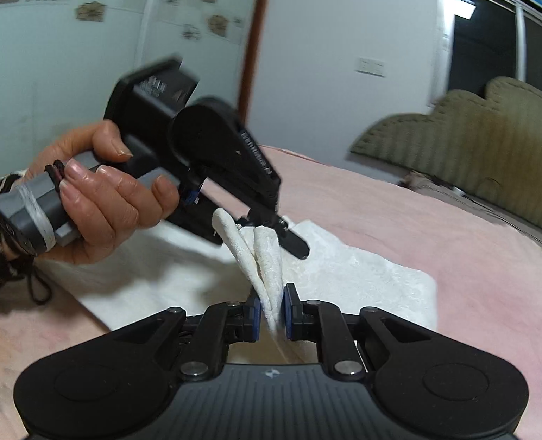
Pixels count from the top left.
Depth of point 455,291 from the viewer?
32.7 cm
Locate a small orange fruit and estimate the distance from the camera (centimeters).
Not visible
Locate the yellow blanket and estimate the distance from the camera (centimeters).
Yellow blanket not visible
Quick one: how much further out is point 285,30 than point 328,326?
139.8 cm
Report the depth difference of point 246,78 with respect to the pink bed located at 433,233.
116.0 cm
